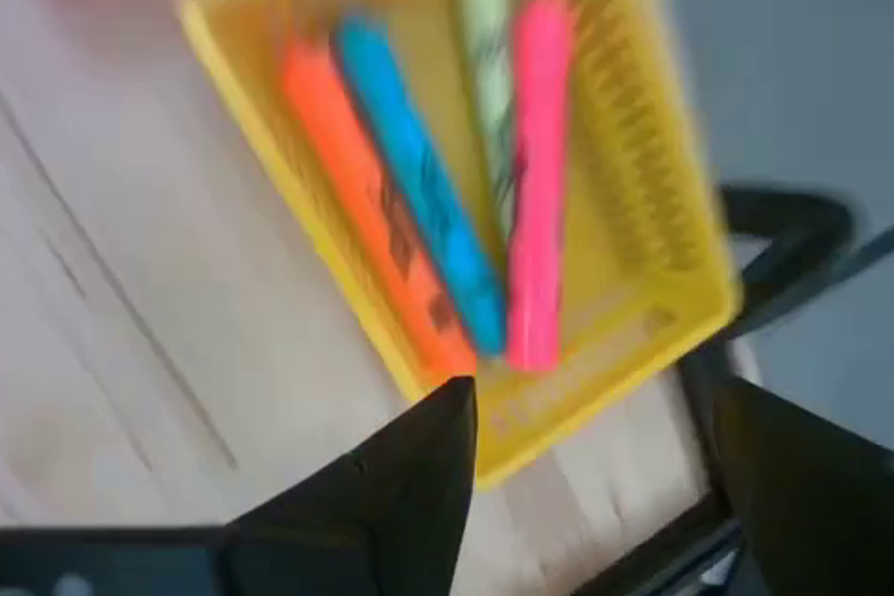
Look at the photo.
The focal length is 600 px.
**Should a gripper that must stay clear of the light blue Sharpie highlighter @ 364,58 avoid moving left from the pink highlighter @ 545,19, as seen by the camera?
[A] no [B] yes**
B

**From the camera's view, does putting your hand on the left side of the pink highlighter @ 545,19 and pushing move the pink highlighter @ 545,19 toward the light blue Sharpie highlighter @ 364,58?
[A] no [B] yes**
A

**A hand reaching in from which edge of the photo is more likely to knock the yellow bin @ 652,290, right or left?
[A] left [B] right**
B

